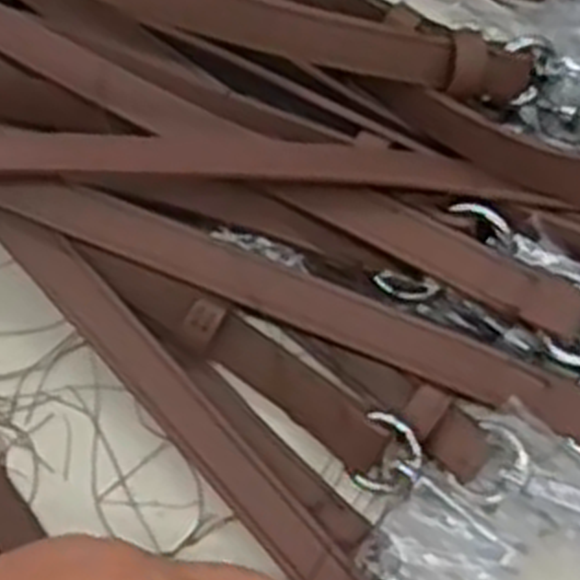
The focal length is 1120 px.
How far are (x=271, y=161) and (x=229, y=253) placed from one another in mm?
29

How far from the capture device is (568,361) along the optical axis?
32.0 cm

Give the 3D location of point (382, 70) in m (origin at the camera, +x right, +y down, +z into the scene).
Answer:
(0.027, -0.064, 0.325)

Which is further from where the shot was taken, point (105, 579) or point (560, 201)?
point (560, 201)

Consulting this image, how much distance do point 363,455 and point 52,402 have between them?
0.306ft

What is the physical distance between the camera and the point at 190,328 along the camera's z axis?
0.33 metres

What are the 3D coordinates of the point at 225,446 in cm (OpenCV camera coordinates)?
(-1.8, 4.4, 31.7)

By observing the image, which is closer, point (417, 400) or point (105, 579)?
point (105, 579)

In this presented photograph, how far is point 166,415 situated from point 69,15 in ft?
0.45

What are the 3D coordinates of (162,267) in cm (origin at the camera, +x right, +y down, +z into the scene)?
(-3.7, -0.7, 32.5)

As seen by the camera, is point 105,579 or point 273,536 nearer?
point 105,579

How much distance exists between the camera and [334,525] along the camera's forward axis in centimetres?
31.1

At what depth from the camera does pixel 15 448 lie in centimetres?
32.5

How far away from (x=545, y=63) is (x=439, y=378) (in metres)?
0.10

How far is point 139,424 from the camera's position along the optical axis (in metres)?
0.33

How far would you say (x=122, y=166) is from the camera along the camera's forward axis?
1.048 ft

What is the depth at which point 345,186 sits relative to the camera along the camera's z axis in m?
0.32

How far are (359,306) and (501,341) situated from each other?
4.2 cm

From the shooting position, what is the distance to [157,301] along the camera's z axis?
1.070 feet

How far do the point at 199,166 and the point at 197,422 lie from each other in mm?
73

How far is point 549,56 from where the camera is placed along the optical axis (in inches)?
13.46
